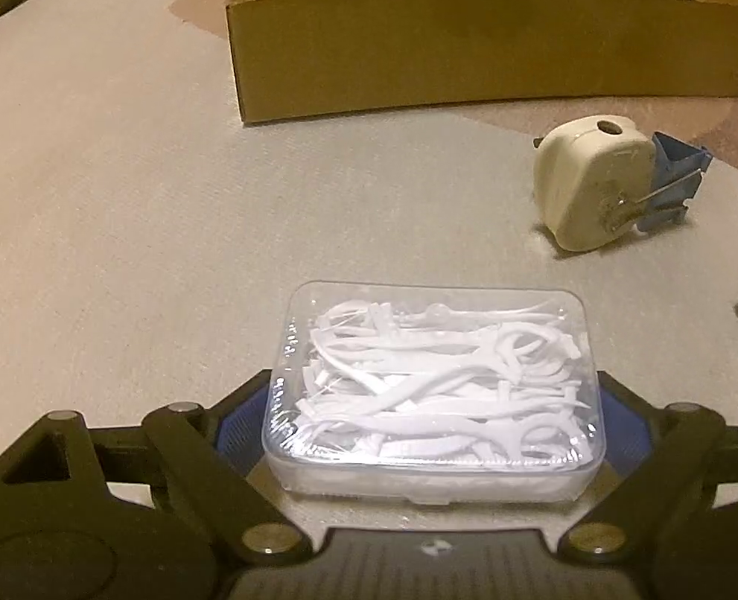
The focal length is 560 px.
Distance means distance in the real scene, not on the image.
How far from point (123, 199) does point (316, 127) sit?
97 mm

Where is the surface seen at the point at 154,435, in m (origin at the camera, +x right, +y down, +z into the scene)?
(-0.038, 0.024, 0.090)

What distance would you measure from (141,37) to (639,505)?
0.389m

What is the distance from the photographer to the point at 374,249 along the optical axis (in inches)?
8.24

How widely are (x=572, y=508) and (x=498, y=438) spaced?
0.118ft

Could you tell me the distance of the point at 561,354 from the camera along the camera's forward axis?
13.9 cm

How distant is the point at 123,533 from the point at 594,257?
0.192m

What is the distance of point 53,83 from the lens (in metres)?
0.301

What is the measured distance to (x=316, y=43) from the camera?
8.92 inches

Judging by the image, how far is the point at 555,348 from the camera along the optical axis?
0.140 metres

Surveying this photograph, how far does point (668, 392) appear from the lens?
166mm

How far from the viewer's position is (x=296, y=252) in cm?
20.8

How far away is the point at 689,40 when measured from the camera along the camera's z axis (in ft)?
0.800

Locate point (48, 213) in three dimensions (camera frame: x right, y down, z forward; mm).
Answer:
(-150, -36, 226)

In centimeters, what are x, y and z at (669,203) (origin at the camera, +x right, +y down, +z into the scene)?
(12.3, -3.8, 20.3)

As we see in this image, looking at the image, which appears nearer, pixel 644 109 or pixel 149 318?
pixel 149 318

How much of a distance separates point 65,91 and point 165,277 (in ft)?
0.617

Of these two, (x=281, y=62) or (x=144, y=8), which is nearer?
(x=281, y=62)

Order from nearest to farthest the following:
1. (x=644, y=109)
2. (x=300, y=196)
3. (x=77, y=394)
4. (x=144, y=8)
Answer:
(x=77, y=394) → (x=300, y=196) → (x=644, y=109) → (x=144, y=8)

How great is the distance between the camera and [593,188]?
180mm

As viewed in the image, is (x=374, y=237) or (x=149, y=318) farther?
(x=374, y=237)

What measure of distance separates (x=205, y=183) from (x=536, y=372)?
0.543ft

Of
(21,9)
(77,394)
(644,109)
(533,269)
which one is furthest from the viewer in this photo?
(21,9)
